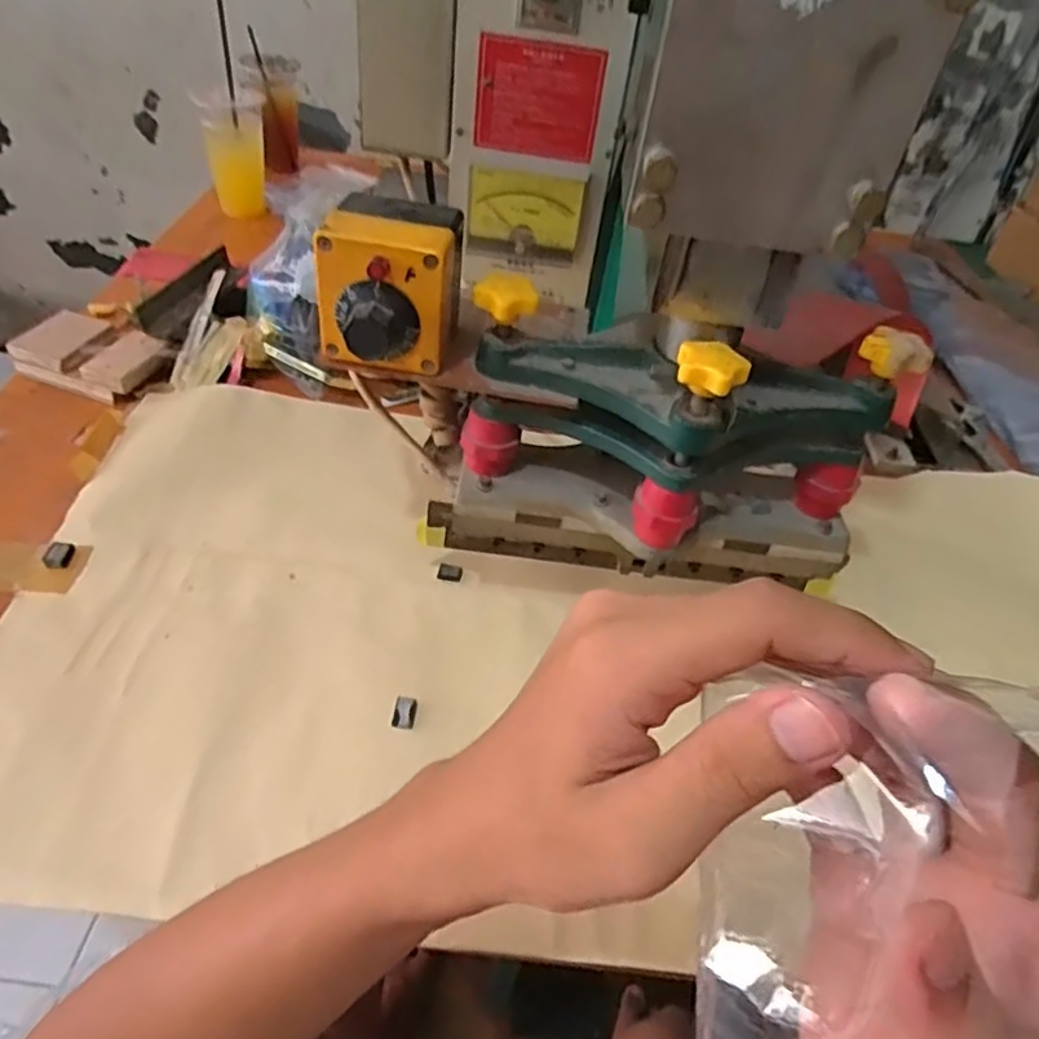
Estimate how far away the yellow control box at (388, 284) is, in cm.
41.8
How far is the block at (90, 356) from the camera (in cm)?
70.5
